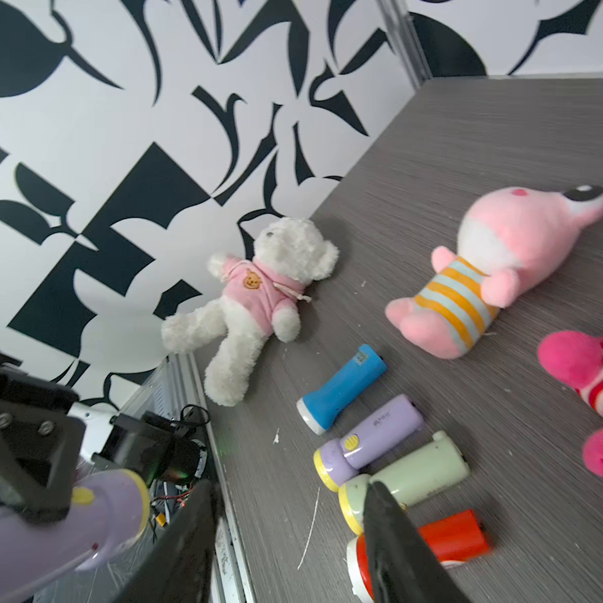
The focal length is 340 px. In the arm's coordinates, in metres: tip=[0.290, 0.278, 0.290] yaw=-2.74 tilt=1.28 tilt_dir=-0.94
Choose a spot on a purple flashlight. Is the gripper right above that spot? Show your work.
Purple flashlight: pixel (396, 419)
Going straight down, the gripper lands at: (519, 584)
Error right in the image ≈ -0.055 m
Error up in the image ≈ 0.121 m
Image right, in the arm's axes = (cos(yaw), sin(yaw)) = (cos(-2.74), sin(-2.74)) = (-0.920, -0.391)
Image up, in the arm's axes = (-sin(yaw), cos(yaw)) = (0.391, -0.920)
Move = error right * image right + error up * image up = -0.055 * (-0.920, -0.391) + 0.121 * (0.391, -0.920) = (0.098, -0.090) m
New position = tip + move = (0.290, 0.278) + (0.098, -0.090) = (0.388, 0.188) m
Length of the move = sqrt(0.098^2 + (-0.090)^2) = 0.133 m
Lined up (within 0.02 m)? 0.133 >= 0.02, so no
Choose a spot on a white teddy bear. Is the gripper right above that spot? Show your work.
White teddy bear: pixel (256, 308)
Going straight down, the gripper lands at: (519, 584)
Error right in the image ≈ -0.235 m
Error up in the image ≈ 0.328 m
Image right, in the arm's axes = (cos(yaw), sin(yaw)) = (cos(-2.74), sin(-2.74)) = (-0.920, -0.391)
Image up, in the arm's axes = (-sin(yaw), cos(yaw)) = (0.391, -0.920)
Move = error right * image right + error up * image up = -0.235 * (-0.920, -0.391) + 0.328 * (0.391, -0.920) = (0.344, -0.210) m
New position = tip + move = (0.290, 0.278) + (0.344, -0.210) = (0.634, 0.068) m
Length of the move = sqrt(0.344^2 + (-0.210)^2) = 0.403 m
Lined up (within 0.02 m)? 0.403 >= 0.02, so no
